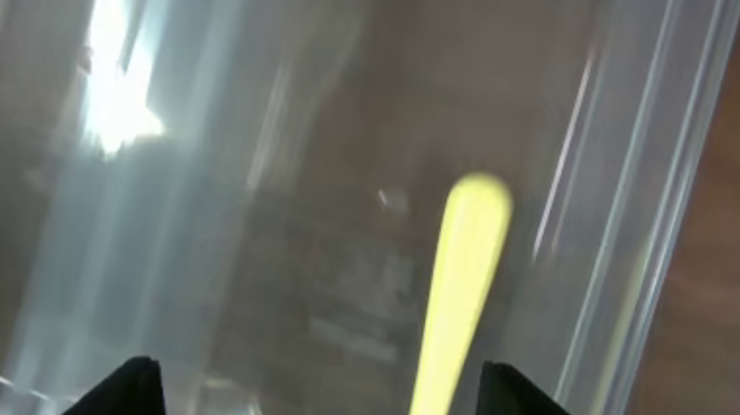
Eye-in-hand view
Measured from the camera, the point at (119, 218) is 26.0 cm away.
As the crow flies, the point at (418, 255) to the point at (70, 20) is 17.9 cm.
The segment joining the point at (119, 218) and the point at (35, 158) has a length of 4.8 cm.
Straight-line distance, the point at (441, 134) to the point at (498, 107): 2.3 cm.
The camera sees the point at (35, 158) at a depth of 26.3 cm.
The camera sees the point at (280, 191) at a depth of 25.2 cm.
